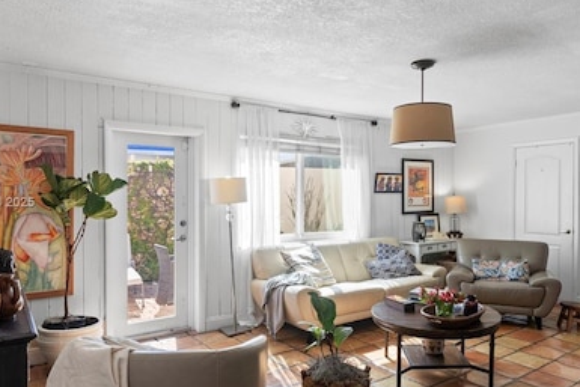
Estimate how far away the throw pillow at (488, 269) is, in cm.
521.5
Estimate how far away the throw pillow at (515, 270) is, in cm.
505.1
